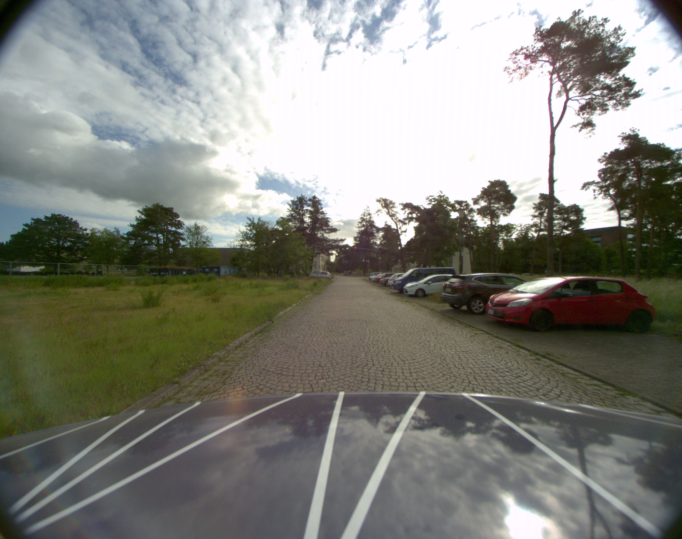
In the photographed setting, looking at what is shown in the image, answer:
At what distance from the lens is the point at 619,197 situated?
34383 mm

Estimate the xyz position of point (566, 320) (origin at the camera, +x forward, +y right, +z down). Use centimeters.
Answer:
(632, 592, 128)

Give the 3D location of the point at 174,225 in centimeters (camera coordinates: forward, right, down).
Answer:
(6461, -4530, -1258)

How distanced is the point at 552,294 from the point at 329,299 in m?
10.5

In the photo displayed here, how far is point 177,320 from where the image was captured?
6.86 meters

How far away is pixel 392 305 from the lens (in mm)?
12027

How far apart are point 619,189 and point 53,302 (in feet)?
203

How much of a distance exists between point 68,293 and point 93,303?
557cm

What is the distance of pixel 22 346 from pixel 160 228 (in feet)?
223

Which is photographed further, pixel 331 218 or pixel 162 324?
pixel 331 218

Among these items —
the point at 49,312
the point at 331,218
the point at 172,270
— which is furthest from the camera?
the point at 331,218

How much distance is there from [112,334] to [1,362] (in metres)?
1.98

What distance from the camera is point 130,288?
17.3 metres

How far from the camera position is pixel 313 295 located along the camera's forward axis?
16594mm

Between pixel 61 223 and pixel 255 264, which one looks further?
pixel 61 223

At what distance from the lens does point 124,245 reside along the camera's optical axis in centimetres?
6448

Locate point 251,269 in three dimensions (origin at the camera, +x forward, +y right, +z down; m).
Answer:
(40.28, -15.26, -0.49)

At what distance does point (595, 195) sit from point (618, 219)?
40.0 feet

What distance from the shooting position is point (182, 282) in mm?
22099

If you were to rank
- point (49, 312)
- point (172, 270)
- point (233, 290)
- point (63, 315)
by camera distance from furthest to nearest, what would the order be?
point (172, 270), point (233, 290), point (49, 312), point (63, 315)

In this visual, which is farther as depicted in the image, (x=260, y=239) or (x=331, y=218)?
(x=331, y=218)

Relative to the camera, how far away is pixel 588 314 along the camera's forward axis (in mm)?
6314

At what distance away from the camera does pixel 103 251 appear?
63.3 meters
